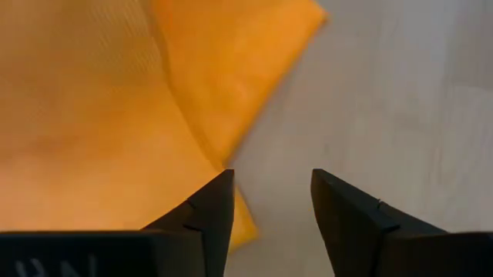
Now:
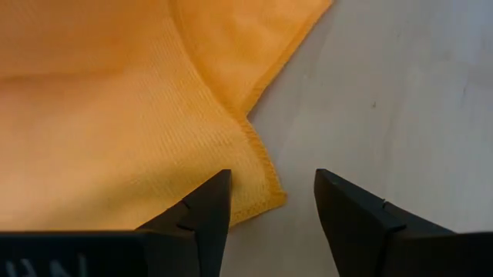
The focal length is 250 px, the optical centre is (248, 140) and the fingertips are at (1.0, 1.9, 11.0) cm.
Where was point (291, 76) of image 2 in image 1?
[263, 125]
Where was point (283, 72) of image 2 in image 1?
[257, 121]
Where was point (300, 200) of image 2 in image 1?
[270, 232]
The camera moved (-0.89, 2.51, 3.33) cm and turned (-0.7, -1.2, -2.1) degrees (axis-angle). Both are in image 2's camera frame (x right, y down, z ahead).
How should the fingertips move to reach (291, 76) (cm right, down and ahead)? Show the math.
Match in image 1: (263, 125)
Lens distortion: small
With the camera's turn undone = (263, 125) rotated by (0.7, 1.2, 2.1) degrees = (269, 123)
Parallax in y = 123 - 76 = 47 px
Pixels from centre = 123 - 140 = -17 px
Depth = (focal length * move down - pixels from centre * move ahead) / parallax = (250 * 2.51 - (-17) * 3.33) / 47 = (627.5 - (-56.61)) / 47 = 684.11 / 47 = 14.6 cm
Right of the camera = (x - centre x) * depth / focal length = (291 - 248) * 14.6 / 250 = 2.5 cm
Down from the camera = (y - centre y) * depth / focal length = (76 - 140) * 14.6 / 250 = -3.7 cm
Offset = (right, down, depth) - fingertips = (2.5, -3.7, 14.6) - (1.0, 1.9, 11.0) = (1.5, -5.6, 3.6) cm
Would the fingertips close on that exact spot? no
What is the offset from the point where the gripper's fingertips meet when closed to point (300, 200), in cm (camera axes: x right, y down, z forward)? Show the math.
Match in image 1: (270, 232)
Lens distortion: small
With the camera's turn undone = (270, 232) rotated by (0.7, 1.2, 2.1) degrees = (272, 230)
Parallax in y = 230 - 200 = 30 px
Pixels from centre = 230 - 140 = 90 px
Depth = (focal length * move down - pixels from centre * move ahead) / parallax = (250 * 2.51 - 90 * 3.33) / 30 = (627.5 - 299.7) / 30 = 327.8 / 30 = 10.9 cm
Right of the camera = (x - centre x) * depth / focal length = (300 - 248) * 10.9 / 250 = 2.3 cm
Down from the camera = (y - centre y) * depth / focal length = (200 - 140) * 10.9 / 250 = 2.6 cm
Offset = (right, down, depth) - fingertips = (2.3, 2.6, 10.9) - (1.0, 1.9, 11.0) = (1.3, 0.7, -0.1) cm
Would the fingertips close on that exact spot? yes
